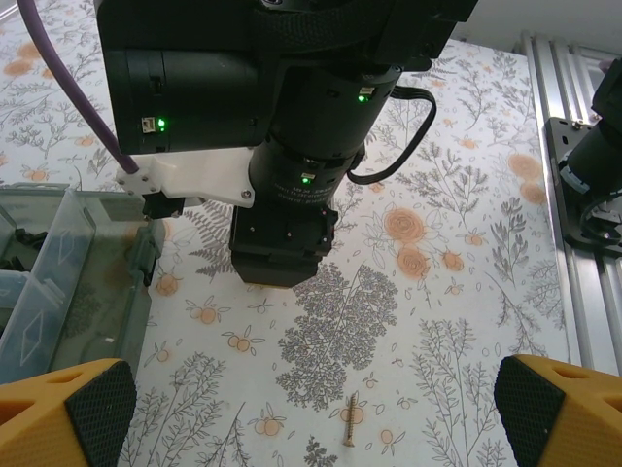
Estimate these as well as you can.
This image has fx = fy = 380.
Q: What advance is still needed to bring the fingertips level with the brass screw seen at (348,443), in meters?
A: About 0.10 meters, forward only.
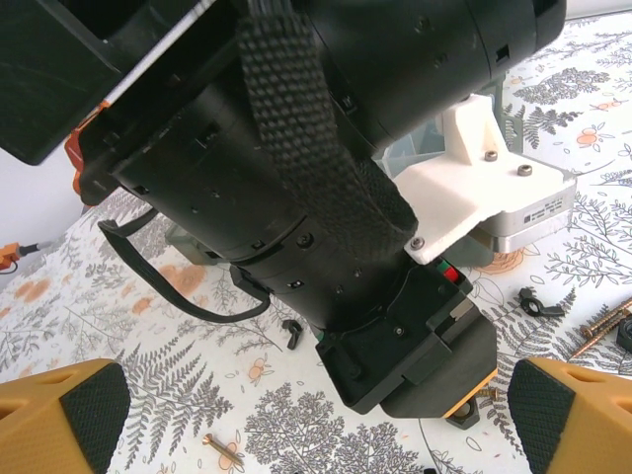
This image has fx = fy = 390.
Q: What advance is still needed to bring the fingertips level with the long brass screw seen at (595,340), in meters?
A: About 0.09 meters, forward only.
